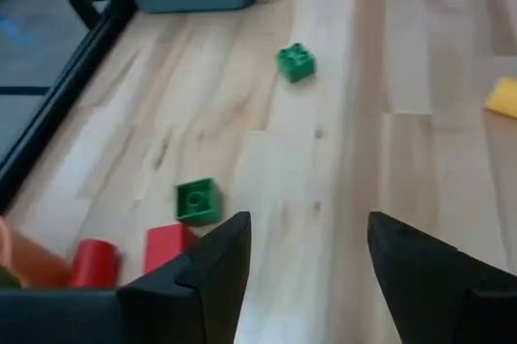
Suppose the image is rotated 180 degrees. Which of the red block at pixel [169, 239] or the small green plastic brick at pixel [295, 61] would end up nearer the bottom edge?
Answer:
The small green plastic brick
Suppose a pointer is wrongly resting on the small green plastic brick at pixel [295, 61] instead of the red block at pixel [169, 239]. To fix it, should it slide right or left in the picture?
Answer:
Left
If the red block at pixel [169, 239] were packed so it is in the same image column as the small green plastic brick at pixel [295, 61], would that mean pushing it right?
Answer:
Yes
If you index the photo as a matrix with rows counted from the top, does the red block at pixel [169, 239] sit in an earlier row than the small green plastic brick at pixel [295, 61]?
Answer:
No
